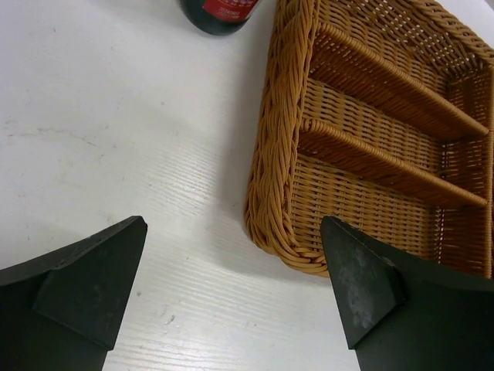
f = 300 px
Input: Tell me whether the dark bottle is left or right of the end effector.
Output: left
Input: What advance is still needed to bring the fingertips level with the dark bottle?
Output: approx. 6.8 inches
